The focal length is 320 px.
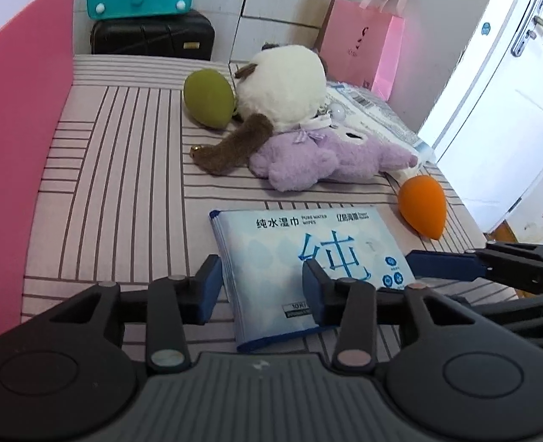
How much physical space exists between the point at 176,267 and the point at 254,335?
56 millimetres

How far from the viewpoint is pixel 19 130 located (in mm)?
119

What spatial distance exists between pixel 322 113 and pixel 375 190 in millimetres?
80

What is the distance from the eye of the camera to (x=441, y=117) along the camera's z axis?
28.91 inches

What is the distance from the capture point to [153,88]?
265 millimetres

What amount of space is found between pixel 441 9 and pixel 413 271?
2.545 ft

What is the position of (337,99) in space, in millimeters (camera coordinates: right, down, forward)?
(68, -124, 305)

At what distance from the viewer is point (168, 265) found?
0.166 metres

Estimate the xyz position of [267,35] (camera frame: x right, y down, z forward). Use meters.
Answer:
(-0.012, -0.693, 1.050)

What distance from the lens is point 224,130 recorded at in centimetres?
25.1

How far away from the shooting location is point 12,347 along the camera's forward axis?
0.049 m

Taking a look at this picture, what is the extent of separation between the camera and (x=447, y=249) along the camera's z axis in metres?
0.242

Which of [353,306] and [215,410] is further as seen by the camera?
[353,306]

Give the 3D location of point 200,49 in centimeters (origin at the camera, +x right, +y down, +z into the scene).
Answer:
(-20.1, -48.6, 79.7)

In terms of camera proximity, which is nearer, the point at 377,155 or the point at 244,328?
the point at 244,328

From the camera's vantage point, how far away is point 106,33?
641mm

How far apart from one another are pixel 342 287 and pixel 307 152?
12.1 cm

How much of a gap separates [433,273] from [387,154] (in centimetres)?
9.3

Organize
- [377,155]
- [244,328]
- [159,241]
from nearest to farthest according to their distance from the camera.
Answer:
1. [244,328]
2. [159,241]
3. [377,155]

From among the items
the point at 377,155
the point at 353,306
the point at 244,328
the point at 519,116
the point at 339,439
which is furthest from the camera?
the point at 519,116

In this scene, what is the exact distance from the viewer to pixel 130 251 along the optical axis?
6.40 inches

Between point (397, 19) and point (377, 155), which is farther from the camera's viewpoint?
point (397, 19)

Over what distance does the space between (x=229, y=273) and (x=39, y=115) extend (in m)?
0.153
